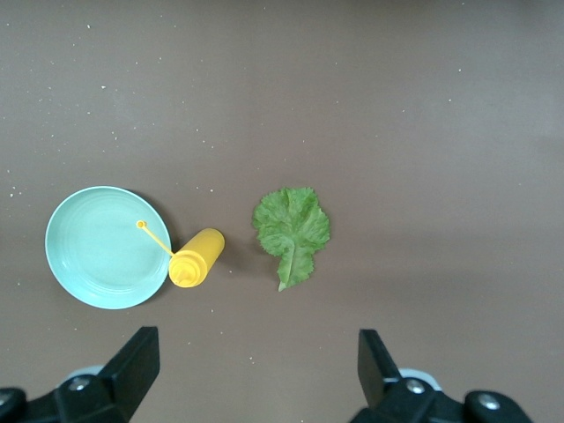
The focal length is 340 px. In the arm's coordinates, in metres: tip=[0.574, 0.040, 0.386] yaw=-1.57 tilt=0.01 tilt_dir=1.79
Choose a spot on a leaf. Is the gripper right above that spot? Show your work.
Leaf: at (291, 222)
Where the gripper would land: (278, 222)
Error right in the picture ≈ 0.021 m
Error up in the picture ≈ 0.000 m
Picture right, in the arm's axes = (cos(yaw), sin(yaw)) = (cos(-1.57), sin(-1.57)) = (0.001, -1.000)
Picture up, in the arm's axes = (-sin(yaw), cos(yaw)) = (1.000, 0.001)
Move = error right × picture right + error up × picture up = 0.021 × (0.001, -1.000) + 0.000 × (1.000, 0.001) = (0.000, -0.021) m
New position = tip + move = (0.574, 0.040) + (0.000, -0.021) = (0.574, 0.019) m
Length of the move = √(0.000² + (-0.021)²) = 0.021 m
Lined up (within 0.02 m)? 0.021 ≥ 0.02, so no
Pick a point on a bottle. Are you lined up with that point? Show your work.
Bottle: at (190, 264)
Where the gripper would land: (278, 222)
Error right in the picture ≈ -0.101 m
Error up in the picture ≈ -0.029 m
Picture right, in the arm's axes = (cos(yaw), sin(yaw)) = (cos(-1.57), sin(-1.57)) = (0.001, -1.000)
Picture up, in the arm's axes = (-sin(yaw), cos(yaw)) = (1.000, 0.001)
Move = error right × picture right + error up × picture up = -0.101 × (0.001, -1.000) + (-0.029) × (1.000, 0.001) = (-0.029, 0.101) m
New position = tip + move = (0.574, 0.040) + (-0.029, 0.101) = (0.545, 0.141) m
Length of the move = √((-0.029)² + 0.101²) = 0.105 m
Lined up (within 0.02 m)? 0.105 ≥ 0.02, so no
